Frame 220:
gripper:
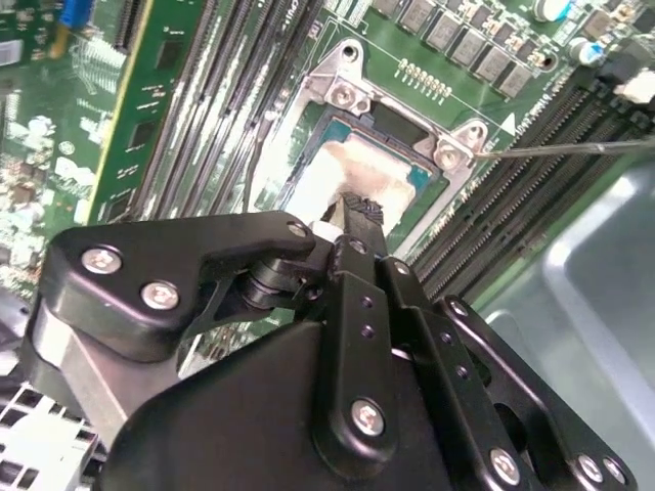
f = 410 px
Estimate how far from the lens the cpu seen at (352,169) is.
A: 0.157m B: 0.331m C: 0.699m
A
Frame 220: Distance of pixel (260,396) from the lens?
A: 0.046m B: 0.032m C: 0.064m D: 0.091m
C
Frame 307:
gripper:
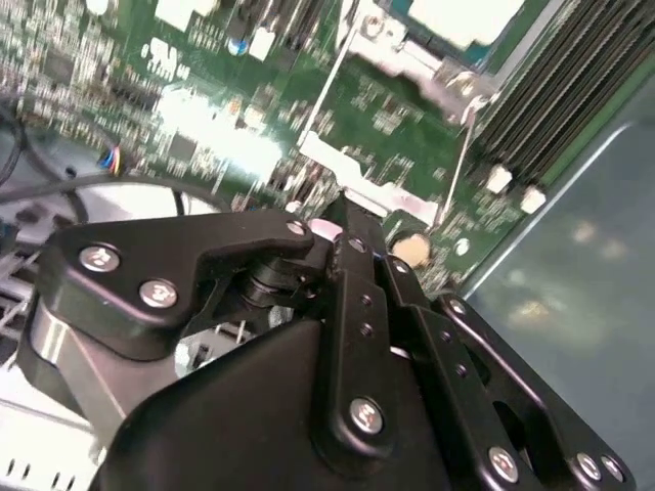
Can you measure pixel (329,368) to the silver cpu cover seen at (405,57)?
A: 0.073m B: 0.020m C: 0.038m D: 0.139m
D
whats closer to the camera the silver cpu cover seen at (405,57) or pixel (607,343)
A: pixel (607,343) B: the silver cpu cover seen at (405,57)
B
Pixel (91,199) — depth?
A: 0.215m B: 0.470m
A
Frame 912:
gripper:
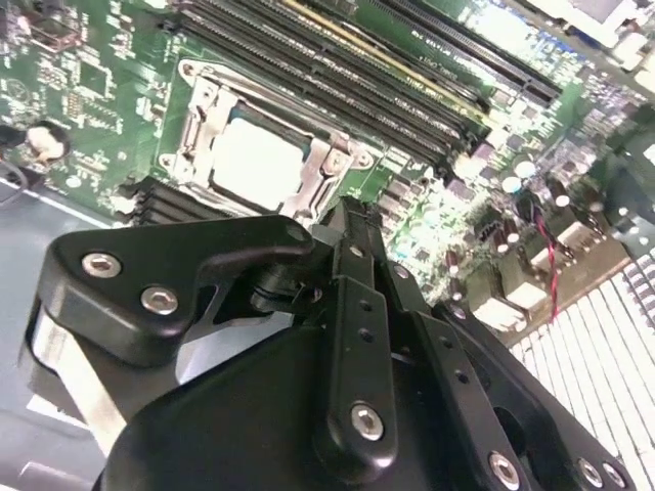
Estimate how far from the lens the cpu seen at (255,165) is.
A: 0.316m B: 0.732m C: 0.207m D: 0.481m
C
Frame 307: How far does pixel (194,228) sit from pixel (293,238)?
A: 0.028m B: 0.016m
A
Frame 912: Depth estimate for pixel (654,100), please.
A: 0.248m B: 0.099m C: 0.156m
C
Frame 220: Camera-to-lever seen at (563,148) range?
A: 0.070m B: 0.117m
B
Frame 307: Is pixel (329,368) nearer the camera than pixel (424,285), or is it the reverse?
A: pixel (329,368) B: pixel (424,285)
A
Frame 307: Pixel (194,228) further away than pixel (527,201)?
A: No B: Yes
A
